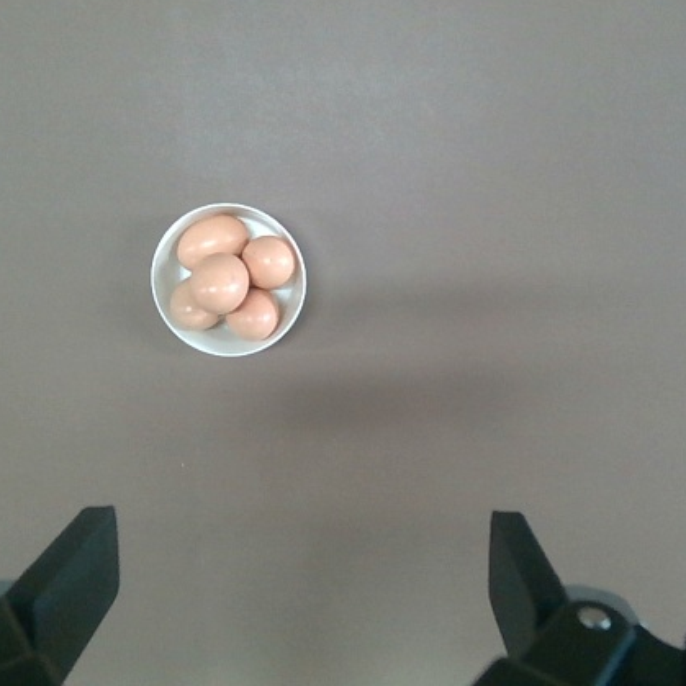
Which side of the image has the bowl @ (215, 341) in it, left or right? Return JSON. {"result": "left"}
If a crop mistakenly cut the bowl @ (215, 341) out of the photo, which half was kept, left or right? Return JSON. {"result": "right"}
